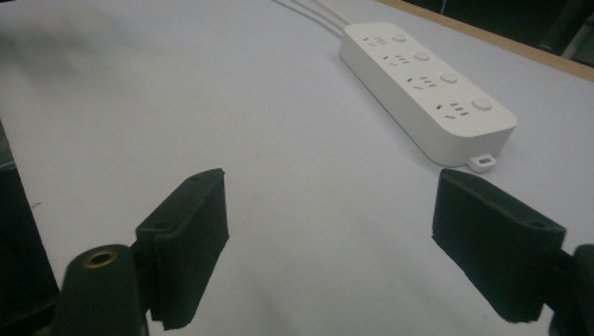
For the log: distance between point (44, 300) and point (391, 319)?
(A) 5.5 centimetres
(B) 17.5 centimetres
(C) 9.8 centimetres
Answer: (B)
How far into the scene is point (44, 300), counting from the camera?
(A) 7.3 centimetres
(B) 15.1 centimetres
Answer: (B)
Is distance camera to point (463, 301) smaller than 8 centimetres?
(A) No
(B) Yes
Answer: (A)
